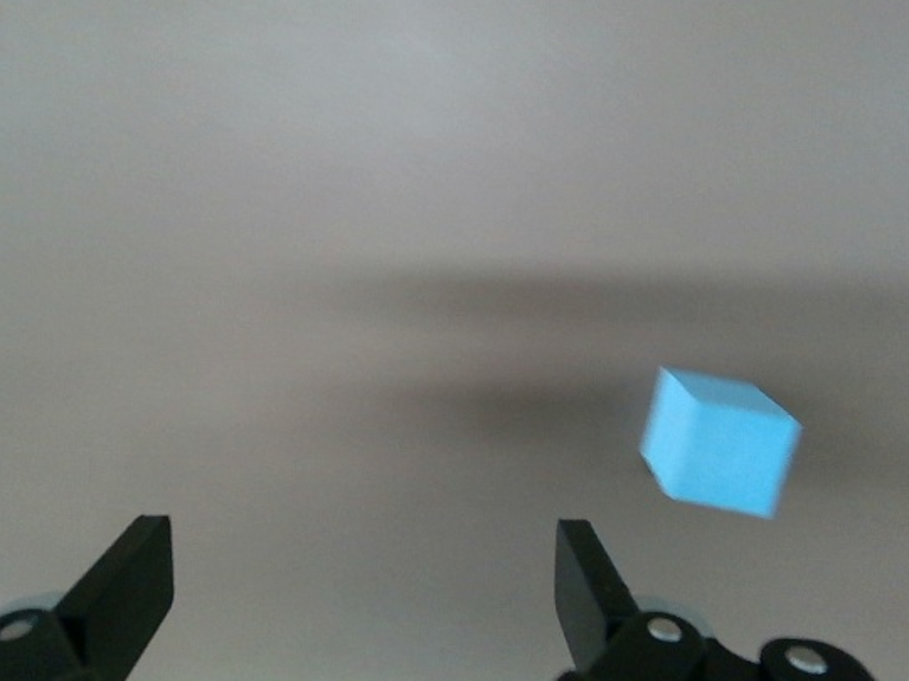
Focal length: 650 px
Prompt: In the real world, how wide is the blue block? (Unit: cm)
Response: 8.7 cm.

